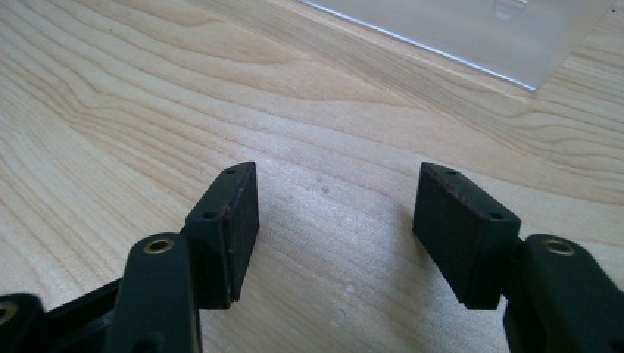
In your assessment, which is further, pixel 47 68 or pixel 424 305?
pixel 47 68

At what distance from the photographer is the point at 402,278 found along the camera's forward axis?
100mm

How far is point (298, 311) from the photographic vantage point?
0.095 m

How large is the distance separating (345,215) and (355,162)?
2.2cm

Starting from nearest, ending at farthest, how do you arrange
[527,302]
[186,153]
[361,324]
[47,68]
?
[527,302]
[361,324]
[186,153]
[47,68]

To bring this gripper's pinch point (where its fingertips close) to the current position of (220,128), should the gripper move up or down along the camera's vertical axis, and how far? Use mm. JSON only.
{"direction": "up", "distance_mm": 23}

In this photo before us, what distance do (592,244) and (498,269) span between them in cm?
6.6

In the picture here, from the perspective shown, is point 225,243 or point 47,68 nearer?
point 225,243

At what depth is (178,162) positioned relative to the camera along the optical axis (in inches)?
4.76

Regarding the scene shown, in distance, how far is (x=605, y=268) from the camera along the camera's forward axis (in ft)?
0.332

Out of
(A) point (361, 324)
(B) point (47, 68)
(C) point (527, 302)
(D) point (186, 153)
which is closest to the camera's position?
(C) point (527, 302)

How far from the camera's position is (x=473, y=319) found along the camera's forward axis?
0.308 feet

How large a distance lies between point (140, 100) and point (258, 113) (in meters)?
0.052

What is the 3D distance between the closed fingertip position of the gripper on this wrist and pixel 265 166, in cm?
2.8

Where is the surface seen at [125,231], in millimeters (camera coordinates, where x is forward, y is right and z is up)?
(108, -62, -19)

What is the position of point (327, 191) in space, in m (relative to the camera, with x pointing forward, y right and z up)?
(0.115, 0.007, -0.005)

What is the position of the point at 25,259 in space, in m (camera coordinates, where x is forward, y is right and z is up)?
(0.103, -0.093, -0.027)

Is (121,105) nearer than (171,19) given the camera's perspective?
Yes

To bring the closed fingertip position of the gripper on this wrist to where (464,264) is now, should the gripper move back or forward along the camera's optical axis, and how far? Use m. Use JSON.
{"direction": "back", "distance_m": 0.040}

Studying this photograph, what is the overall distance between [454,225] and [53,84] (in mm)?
171

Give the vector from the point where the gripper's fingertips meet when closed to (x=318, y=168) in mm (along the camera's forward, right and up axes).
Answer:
(9, -5, 7)

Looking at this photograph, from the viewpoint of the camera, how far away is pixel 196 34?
0.157 meters

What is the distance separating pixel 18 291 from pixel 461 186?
0.439ft

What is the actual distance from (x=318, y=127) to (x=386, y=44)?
0.060 m

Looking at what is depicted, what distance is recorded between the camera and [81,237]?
107 mm

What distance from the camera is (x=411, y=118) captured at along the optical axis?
131mm

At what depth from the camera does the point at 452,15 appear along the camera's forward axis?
0.463 ft
